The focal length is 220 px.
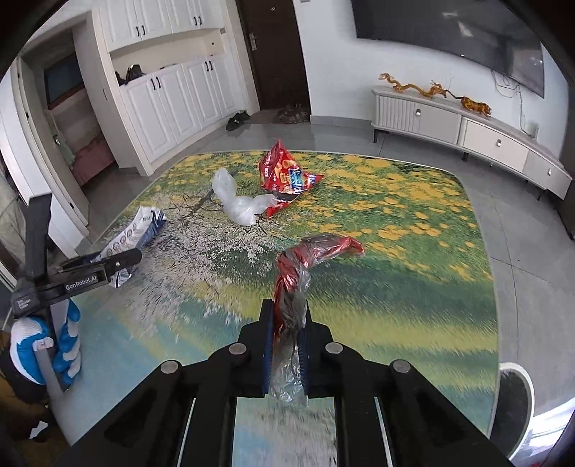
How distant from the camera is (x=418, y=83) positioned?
100.7 cm

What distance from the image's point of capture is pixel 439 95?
0.960m

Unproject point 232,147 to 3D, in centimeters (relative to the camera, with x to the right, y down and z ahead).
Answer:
(-44.0, -88.2, 171.1)

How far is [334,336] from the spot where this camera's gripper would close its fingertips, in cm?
5.4

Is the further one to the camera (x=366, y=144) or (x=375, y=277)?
(x=366, y=144)

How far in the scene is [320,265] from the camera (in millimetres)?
203

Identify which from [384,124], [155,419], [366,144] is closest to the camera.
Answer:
[155,419]

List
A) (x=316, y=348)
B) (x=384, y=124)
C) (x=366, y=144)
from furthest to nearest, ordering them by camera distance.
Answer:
(x=366, y=144), (x=384, y=124), (x=316, y=348)

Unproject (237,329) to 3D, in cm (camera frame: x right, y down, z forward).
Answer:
(-3.9, 6.6, 17.4)

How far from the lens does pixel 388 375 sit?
61mm

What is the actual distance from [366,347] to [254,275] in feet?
0.391

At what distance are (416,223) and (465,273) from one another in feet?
0.266

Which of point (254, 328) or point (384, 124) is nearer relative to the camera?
point (254, 328)

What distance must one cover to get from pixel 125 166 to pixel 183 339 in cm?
259.0

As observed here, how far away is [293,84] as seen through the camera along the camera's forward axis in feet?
6.656

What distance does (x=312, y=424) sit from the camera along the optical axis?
11.4cm

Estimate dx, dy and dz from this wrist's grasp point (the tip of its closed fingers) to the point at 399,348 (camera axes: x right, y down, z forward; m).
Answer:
(0.086, 0.037, 0.009)

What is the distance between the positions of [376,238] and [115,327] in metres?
0.305

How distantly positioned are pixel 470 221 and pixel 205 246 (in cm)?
33.1

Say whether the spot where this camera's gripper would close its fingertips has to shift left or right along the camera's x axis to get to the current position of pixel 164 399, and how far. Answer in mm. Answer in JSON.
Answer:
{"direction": "left", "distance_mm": 36}

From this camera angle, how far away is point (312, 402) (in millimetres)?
125

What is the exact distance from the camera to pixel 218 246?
0.244m

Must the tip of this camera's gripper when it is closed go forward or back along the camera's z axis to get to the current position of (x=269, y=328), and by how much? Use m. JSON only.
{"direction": "back", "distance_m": 0.042}

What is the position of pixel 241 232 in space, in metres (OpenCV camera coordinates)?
(-0.048, -0.020, 0.251)

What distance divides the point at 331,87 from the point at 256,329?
196.5cm

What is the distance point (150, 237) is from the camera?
261 millimetres

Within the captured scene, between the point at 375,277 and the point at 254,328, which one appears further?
the point at 375,277
